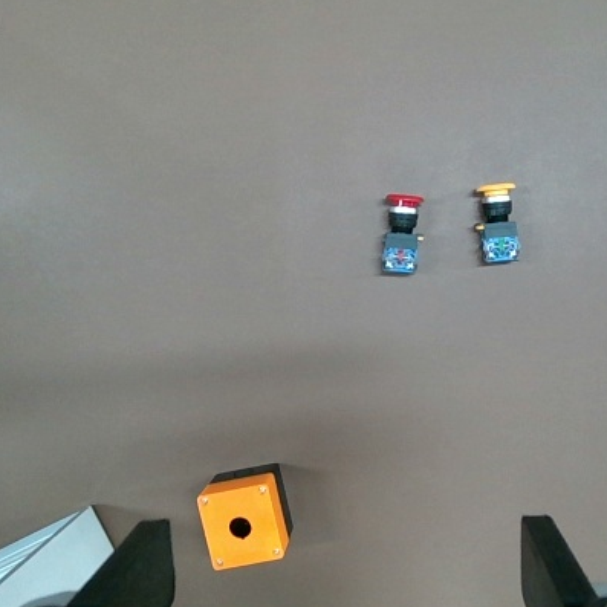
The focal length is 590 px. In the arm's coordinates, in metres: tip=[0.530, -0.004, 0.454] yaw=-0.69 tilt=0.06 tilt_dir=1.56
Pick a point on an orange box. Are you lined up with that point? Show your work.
Orange box: pixel (243, 516)
Spot straight below the gripper: (386, 337)
Gap right in the image ≈ -0.139 m
Gap up in the image ≈ -0.164 m
Image right, in the arm's axes = (cos(yaw), sin(yaw)) = (cos(-0.69), sin(-0.69)) = (0.771, -0.637)
Image up, in the arm's axes = (-sin(yaw), cos(yaw)) = (0.637, 0.771)
Move = gap right * image right + gap up * image up = -0.139 * (0.771, -0.637) + (-0.164) * (0.637, 0.771) = (-0.212, -0.038) m
Goal = tip + move = (0.530, -0.004) + (-0.212, -0.038) = (0.318, -0.042) m
Distance to move = sqrt((-0.212)^2 + (-0.038)^2) = 0.215 m
Lined up (within 0.02 m)? 0.215 >= 0.02, so no
